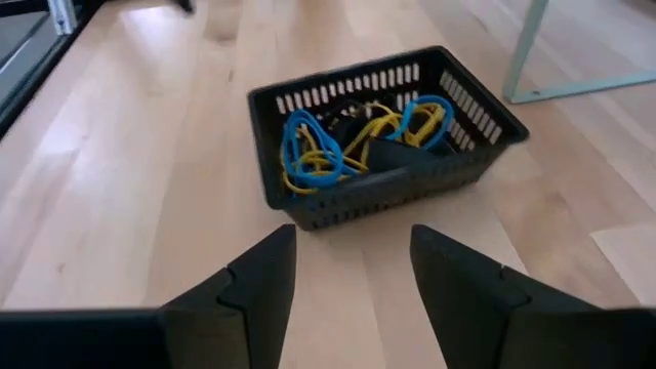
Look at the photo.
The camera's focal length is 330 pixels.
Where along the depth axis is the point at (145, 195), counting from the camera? 26.4 centimeters.
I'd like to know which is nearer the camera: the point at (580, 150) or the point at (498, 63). The point at (580, 150).
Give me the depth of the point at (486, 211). 22.3 centimeters.
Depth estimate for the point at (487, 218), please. 22.0 centimeters.
